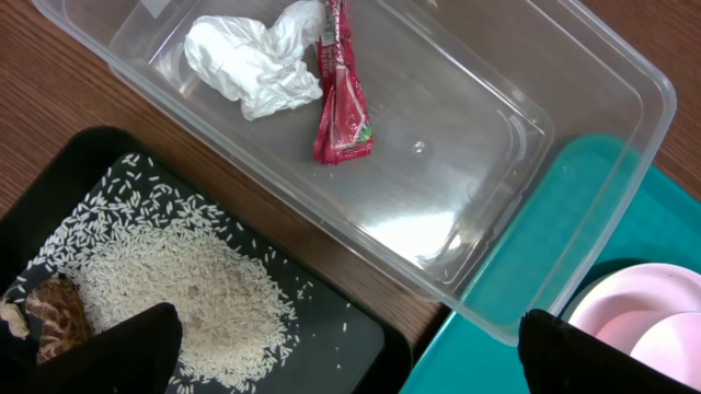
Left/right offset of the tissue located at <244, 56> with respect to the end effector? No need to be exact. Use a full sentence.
Measured sideways from the fingers, the position of the tissue located at <244, 56> is 7 cm left.
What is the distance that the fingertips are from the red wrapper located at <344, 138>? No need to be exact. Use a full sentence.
From the fingertips, the distance to the red wrapper located at <344, 138> comes to 18 cm.
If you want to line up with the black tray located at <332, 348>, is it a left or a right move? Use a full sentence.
Compared with the jaws, the black tray located at <332, 348> is off to the left.
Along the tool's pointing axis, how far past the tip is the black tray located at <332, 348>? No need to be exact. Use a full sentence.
In the gripper's forward direction, the gap from the tips to the black tray located at <332, 348> measures 12 cm.
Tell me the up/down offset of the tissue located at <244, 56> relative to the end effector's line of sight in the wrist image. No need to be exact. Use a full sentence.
In the end effector frame, the vertical misalignment between the approach axis and the tissue located at <244, 56> is 5 cm up.
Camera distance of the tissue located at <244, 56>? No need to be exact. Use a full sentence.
The tissue located at <244, 56> has a depth from the camera of 22 cm.
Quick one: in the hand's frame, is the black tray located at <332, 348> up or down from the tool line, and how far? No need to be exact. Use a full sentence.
The TCP, moving up or down in the gripper frame to center on the black tray located at <332, 348>, needs to go 15 cm down.
